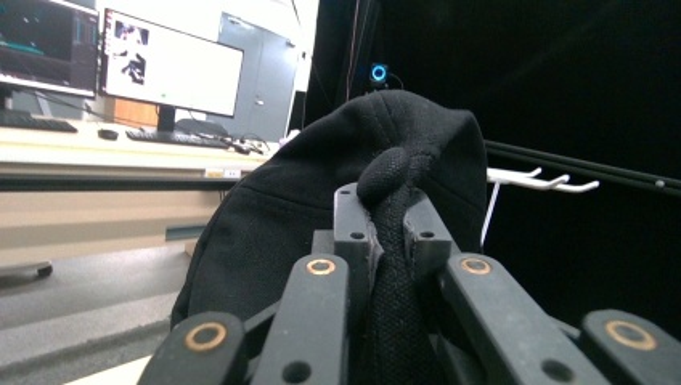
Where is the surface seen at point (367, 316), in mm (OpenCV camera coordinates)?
(7, 32, 89)

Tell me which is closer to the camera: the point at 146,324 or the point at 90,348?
the point at 90,348

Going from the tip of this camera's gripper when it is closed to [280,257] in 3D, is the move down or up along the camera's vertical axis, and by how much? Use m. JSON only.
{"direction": "down", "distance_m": 0.021}

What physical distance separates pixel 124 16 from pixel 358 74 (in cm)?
100.1

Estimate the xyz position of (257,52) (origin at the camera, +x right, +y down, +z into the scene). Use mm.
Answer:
(-1035, -1786, 4423)

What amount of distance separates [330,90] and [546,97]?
77.0 cm

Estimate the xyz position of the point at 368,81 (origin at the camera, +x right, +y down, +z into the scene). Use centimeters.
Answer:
(12.5, -46.6, 145.8)

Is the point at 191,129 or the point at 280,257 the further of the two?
the point at 191,129

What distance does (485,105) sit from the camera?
1.196 metres

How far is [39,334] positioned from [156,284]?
489mm

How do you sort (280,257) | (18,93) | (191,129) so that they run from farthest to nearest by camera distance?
(191,129) → (18,93) → (280,257)

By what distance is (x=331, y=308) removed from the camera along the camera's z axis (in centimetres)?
6.5

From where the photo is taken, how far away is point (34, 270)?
1568 millimetres

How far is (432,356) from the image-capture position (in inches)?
3.33

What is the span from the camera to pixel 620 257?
0.981 metres

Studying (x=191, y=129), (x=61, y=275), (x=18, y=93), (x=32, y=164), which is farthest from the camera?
(x=191, y=129)

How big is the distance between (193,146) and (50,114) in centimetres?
60.3

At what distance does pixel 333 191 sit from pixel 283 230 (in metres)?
0.028

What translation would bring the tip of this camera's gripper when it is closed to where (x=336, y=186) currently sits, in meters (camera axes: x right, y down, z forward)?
(-0.012, -0.009, 0.047)

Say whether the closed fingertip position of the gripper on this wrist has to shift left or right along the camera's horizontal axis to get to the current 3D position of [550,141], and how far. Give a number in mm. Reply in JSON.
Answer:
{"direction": "right", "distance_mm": 650}

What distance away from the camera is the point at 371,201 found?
11.6 centimetres

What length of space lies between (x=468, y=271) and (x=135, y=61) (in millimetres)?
1790

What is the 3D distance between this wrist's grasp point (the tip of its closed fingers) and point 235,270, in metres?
0.068

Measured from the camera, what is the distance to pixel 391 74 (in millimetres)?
1417

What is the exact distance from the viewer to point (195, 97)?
170.2cm

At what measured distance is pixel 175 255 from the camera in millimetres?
1997
